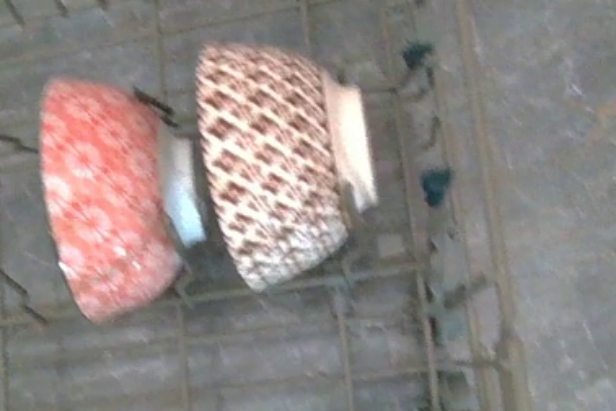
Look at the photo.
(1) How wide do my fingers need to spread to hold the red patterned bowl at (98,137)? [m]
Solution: 0.046 meters
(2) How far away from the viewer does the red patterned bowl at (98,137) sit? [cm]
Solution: 26.2 centimeters
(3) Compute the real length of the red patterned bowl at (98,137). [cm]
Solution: 10.2 centimeters
